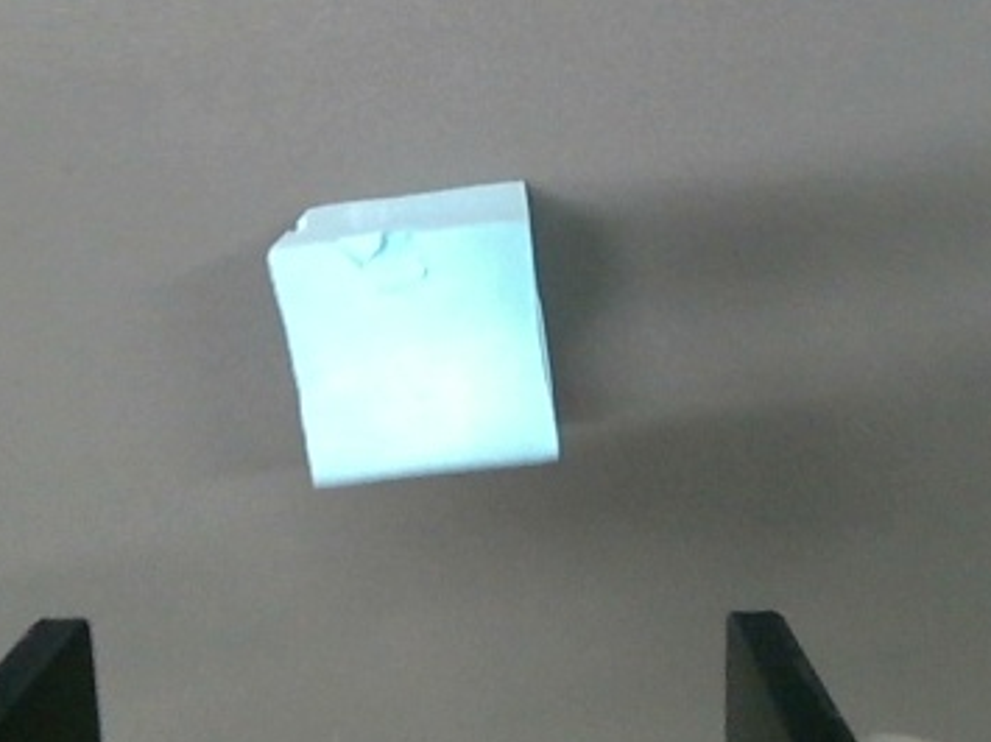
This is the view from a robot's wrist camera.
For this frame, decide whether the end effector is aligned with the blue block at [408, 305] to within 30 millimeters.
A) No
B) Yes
A)
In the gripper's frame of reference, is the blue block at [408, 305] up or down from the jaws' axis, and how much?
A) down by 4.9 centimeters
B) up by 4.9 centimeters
B)
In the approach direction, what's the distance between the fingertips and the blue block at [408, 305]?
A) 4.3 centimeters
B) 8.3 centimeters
B)
